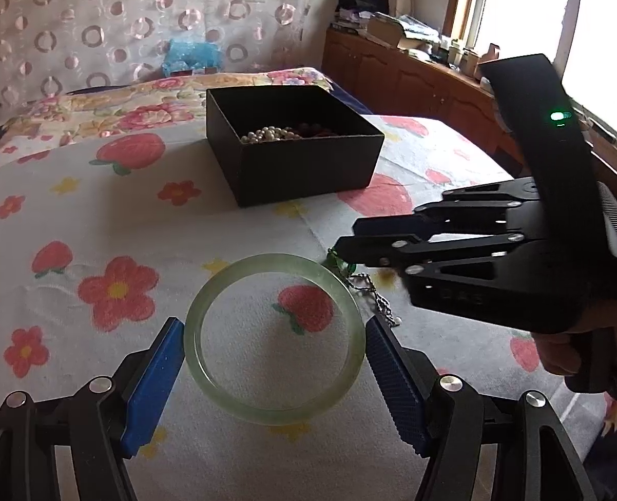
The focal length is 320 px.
<question>From the camera, how far is the bed at <72, 179>, in mm?</question>
<answer>234</answer>
<question>Distance from the bed at <72, 179> to the surface at <455, 43>, in mm?</question>
<answer>2001</answer>
<question>how far between the surface at <424, 222> and the surface at <359, 145>
Use mm.</question>
<answer>98</answer>
<question>depth of the surface at <387, 9>
Use mm.</question>
<answer>1688</answer>
<question>between the surface at <424, 222> and the surface at <455, 43> which is further from camera</question>
<answer>surface at <455, 43></answer>
<question>How much further from the camera does the surface at <359, 145> appear to be than the surface at <372, 287>, in mm?</question>
<answer>37</answer>
